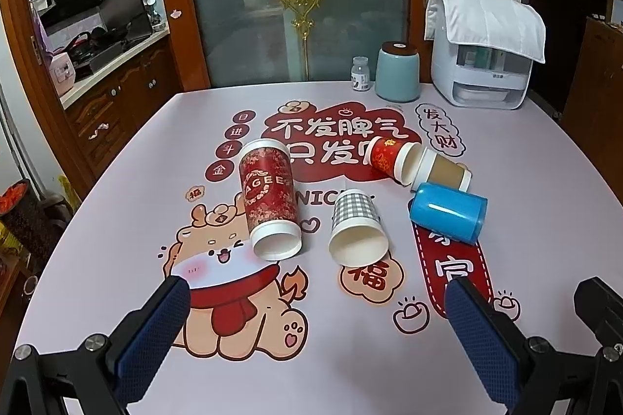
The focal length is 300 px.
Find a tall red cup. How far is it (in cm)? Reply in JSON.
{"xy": [269, 203], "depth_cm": 37.0}
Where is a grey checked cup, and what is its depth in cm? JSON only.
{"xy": [356, 227], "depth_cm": 33.9}
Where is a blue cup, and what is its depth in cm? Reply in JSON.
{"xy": [448, 212], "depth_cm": 36.6}
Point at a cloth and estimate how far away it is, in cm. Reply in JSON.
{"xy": [487, 23], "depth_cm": 50.9}
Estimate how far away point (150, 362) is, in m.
0.073
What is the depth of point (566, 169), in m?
0.491
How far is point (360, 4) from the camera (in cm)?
70.1
